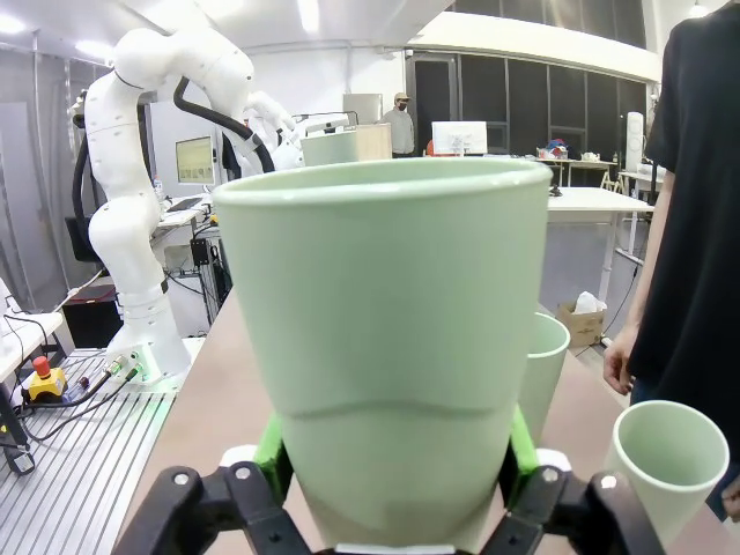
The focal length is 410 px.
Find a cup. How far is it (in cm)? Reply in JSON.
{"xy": [386, 276], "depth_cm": 6.9}
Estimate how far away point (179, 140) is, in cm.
312.1
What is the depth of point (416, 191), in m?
0.063
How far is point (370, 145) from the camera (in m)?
2.391
